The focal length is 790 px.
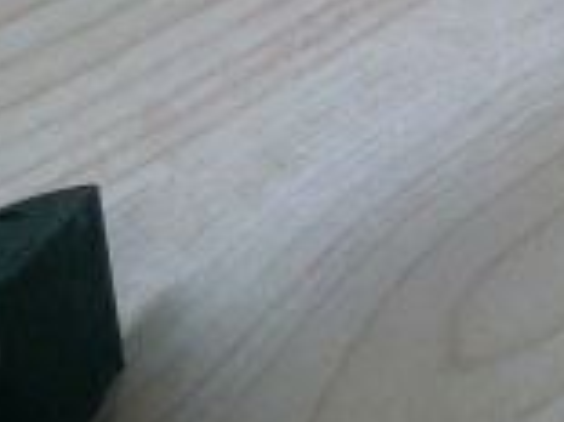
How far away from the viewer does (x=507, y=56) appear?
4.64 inches

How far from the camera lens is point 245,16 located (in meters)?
0.126

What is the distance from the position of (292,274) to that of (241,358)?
13 millimetres

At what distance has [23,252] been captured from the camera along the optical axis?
0.255 ft

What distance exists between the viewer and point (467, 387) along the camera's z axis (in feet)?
0.320

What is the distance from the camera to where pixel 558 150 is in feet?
0.361

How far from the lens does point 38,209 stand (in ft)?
0.290

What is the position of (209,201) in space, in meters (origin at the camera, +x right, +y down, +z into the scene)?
(-0.010, -0.001, 0.113)

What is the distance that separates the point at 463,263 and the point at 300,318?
0.023 meters

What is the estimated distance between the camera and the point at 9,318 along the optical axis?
7.4cm

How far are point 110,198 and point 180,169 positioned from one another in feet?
0.034

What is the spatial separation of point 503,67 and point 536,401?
5.1 centimetres

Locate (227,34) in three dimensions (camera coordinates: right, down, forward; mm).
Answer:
(-8, -27, 125)

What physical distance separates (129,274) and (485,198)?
1.96 inches

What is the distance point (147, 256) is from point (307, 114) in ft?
0.100

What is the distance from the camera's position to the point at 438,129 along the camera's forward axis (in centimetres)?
11.4

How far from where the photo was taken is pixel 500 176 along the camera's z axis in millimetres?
109

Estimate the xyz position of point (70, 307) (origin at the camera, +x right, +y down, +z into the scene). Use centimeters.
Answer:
(-2.1, 1.0, 8.4)
